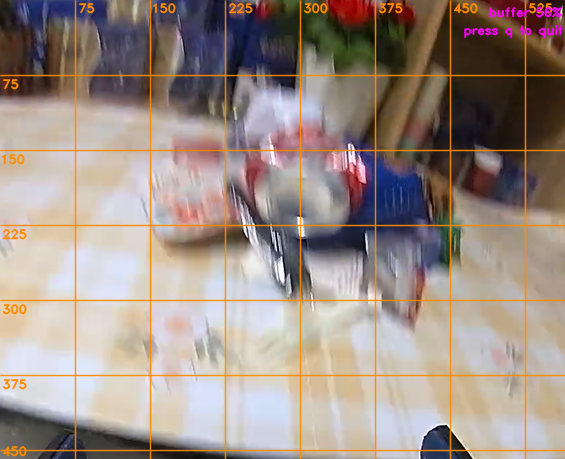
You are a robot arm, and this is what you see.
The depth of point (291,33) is 26 inches.
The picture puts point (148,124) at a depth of 23 inches.
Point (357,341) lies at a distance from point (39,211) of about 11 inches.
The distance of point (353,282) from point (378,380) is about 3 inches.
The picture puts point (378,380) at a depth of 10 inches.
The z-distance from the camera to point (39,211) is 12 inches.
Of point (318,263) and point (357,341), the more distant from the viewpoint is point (318,263).
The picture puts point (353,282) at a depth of 12 inches.
